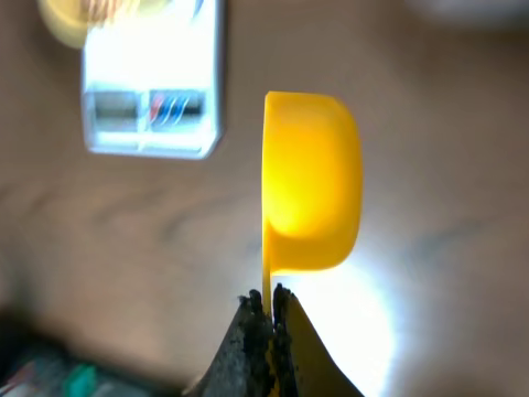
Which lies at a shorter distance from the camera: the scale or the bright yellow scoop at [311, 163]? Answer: The bright yellow scoop.
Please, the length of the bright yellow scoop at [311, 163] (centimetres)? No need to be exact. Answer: About 5 cm.
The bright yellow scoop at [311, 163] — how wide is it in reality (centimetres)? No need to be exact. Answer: About 3 cm.
